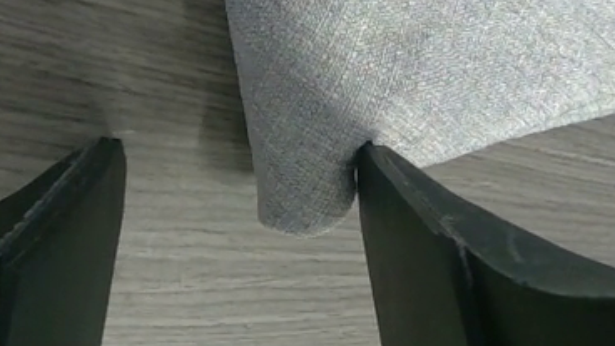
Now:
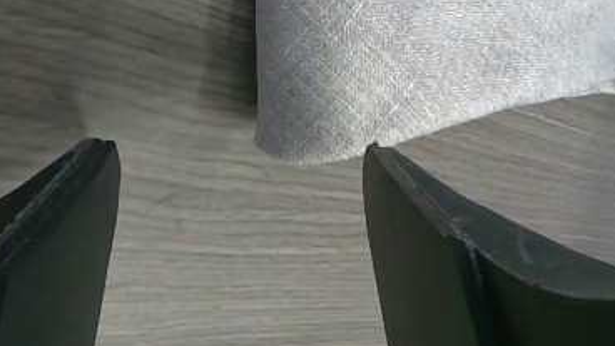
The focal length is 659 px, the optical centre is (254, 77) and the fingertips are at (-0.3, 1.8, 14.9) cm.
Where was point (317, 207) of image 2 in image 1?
[299, 271]
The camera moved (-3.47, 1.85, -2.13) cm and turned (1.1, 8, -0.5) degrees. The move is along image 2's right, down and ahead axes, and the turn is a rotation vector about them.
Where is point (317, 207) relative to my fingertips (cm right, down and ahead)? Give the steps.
Same point in image 1: (299, 271)
Lens distortion: small
Corrected for the turn = (299, 271) rotated by (-1.1, -8, 0.5) degrees = (205, 285)
Parallax in x = 205 - 317 = -112 px
Pixels from centre = 205 - 254 = -49 px
Depth = (focal length * move right - pixels from centre * move ahead) / parallax = (659 * (-3.47) - (-49) * (-2.13)) / (-112) = (-2286.73 - 104.37) / (-112) = -2391.1 / (-112) = 21.3 cm
Right of the camera = (x - centre x) * depth / focal length = (317 - 254) * 21.3 / 659 = 2.0 cm
Down from the camera = (y - centre y) * depth / focal length = (207 - 77) * 21.3 / 659 = 4.2 cm
Offset = (right, down, depth) - fingertips = (2.0, 4.2, 21.3) - (-0.3, 1.8, 14.9) = (2.3, 2.4, 6.4) cm
Would the fingertips close on that exact spot? no
